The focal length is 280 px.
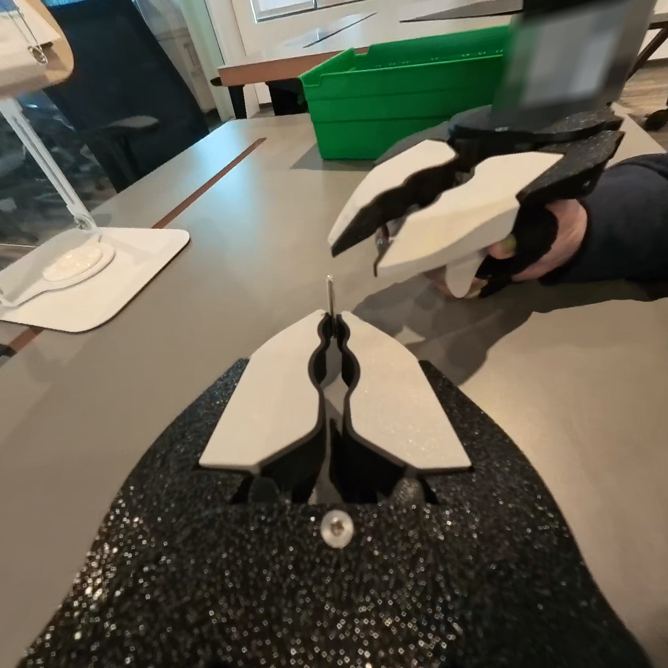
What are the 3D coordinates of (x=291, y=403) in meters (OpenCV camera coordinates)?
(-0.012, 0.020, 0.079)

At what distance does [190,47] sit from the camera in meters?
3.097

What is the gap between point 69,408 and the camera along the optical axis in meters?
0.204

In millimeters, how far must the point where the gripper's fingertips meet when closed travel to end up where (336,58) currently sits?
517

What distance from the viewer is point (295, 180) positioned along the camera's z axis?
0.417 meters

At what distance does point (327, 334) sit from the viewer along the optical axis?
123mm

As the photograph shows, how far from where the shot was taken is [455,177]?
0.503 ft

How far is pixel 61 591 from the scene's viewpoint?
0.445 ft

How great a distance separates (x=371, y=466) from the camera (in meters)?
0.070

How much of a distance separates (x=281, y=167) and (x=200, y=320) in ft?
1.091

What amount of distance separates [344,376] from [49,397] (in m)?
0.246

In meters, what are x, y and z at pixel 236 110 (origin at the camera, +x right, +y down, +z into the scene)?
(-0.375, -0.861, 1.077)

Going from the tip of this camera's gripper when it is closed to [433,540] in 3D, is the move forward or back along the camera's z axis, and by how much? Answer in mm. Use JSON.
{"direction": "back", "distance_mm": 96}

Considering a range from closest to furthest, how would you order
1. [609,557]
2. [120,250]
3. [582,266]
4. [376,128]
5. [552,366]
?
1. [609,557]
2. [552,366]
3. [582,266]
4. [120,250]
5. [376,128]

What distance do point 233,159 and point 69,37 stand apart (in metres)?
0.812

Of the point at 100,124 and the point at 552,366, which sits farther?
the point at 100,124

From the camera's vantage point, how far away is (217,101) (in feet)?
11.472

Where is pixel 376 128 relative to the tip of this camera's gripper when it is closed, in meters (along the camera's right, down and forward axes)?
(0.057, -0.271, 0.238)

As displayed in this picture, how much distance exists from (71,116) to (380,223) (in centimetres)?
114.5

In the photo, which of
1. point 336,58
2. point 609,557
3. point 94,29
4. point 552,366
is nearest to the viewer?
point 609,557

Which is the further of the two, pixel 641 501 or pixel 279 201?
pixel 279 201

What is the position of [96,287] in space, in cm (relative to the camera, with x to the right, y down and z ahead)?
(-25.0, -4.9, 29.5)

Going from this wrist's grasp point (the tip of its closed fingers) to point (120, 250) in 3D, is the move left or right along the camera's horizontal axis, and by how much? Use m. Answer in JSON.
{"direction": "left", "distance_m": 0.259}

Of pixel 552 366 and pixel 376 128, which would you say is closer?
pixel 552 366

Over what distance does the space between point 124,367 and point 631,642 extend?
280 mm

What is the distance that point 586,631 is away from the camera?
1.58 inches

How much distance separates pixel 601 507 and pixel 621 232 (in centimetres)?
17.3
